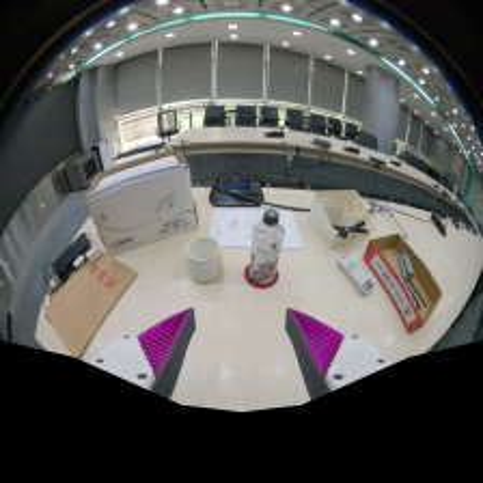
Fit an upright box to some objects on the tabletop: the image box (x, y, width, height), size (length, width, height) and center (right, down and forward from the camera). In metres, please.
white remote control: [339, 254, 34, 41]; [0.138, 0.046, 0.026]; [0.325, 0.099, 0.469] m
white mug: [185, 237, 37, 45]; [0.092, 0.086, 0.085]; [-0.093, 0.049, 0.464] m

